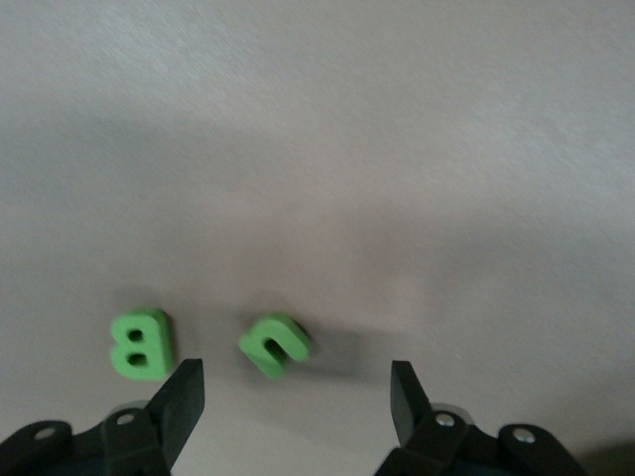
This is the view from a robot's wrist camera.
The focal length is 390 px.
Current distance from fingertips to the curved green letter located at 276,344? Measure in m. Roughly is fine. Reply in plain English.
=> 0.02 meters away.
